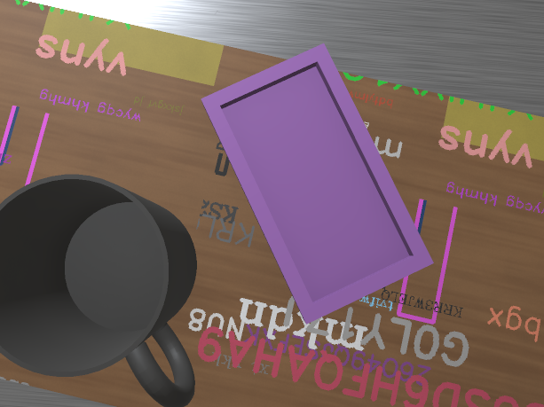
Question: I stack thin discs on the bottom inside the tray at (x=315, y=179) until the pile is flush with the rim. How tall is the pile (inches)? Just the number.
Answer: 0.3

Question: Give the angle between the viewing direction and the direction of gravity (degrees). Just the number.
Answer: 5

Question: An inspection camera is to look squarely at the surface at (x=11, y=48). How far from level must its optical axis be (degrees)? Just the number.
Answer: 90

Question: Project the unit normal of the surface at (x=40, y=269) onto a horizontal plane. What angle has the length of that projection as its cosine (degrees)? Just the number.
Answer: 0

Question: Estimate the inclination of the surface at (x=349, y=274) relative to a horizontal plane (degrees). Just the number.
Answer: 0

